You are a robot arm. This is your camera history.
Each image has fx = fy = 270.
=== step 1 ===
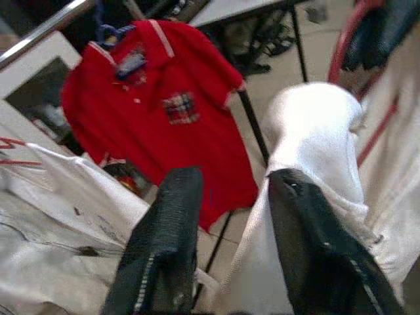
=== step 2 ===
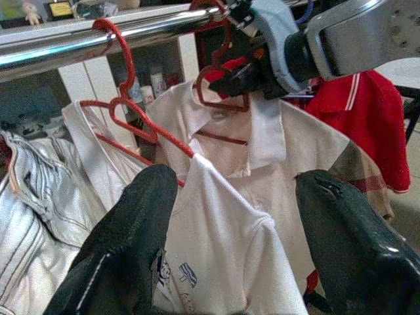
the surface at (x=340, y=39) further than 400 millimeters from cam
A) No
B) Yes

A) No

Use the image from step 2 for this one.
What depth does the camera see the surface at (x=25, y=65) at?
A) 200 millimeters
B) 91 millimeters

A) 200 millimeters

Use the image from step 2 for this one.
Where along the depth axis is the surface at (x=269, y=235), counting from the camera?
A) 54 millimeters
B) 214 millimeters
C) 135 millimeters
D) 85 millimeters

B) 214 millimeters

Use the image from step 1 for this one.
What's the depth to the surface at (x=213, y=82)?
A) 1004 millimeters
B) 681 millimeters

B) 681 millimeters

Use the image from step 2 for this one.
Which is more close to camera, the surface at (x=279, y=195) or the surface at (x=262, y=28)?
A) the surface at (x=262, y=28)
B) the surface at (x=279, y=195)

A) the surface at (x=262, y=28)

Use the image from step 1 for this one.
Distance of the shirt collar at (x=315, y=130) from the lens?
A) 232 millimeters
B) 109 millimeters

B) 109 millimeters

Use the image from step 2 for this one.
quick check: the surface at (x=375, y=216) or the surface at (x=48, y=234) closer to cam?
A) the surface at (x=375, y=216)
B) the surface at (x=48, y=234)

A) the surface at (x=375, y=216)

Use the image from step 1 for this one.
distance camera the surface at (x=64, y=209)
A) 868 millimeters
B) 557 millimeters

B) 557 millimeters

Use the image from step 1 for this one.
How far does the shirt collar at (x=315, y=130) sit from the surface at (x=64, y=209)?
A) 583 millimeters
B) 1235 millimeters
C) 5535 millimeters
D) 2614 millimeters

A) 583 millimeters

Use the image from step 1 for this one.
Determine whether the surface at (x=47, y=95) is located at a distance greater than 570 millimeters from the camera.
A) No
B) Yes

B) Yes

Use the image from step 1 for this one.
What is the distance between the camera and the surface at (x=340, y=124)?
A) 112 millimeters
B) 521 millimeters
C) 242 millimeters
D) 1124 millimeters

A) 112 millimeters

